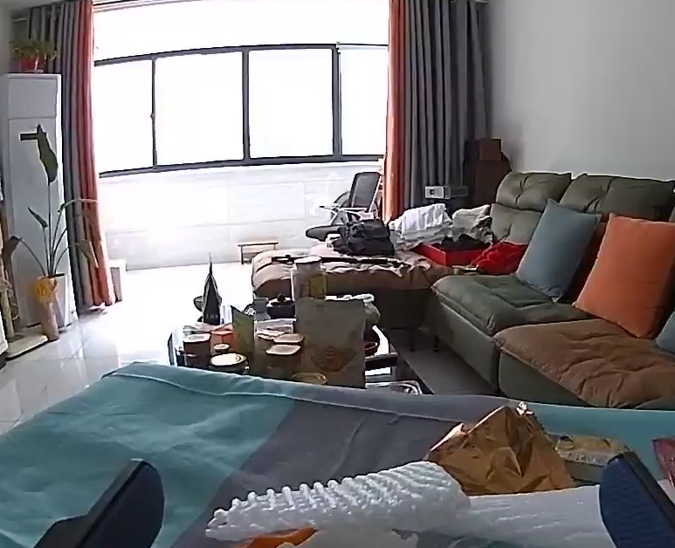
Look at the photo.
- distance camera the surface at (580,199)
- 221.1 centimeters.
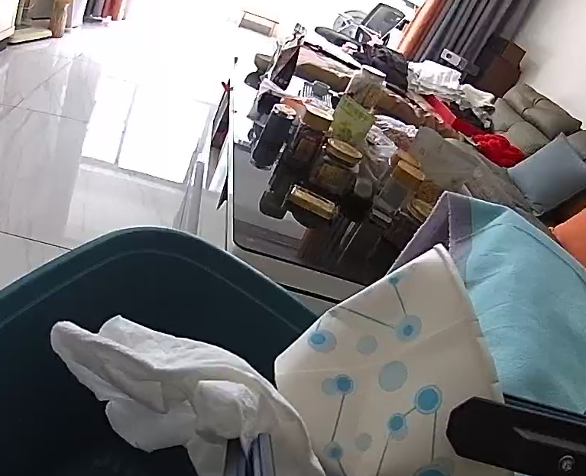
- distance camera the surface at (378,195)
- 100.2 centimeters.
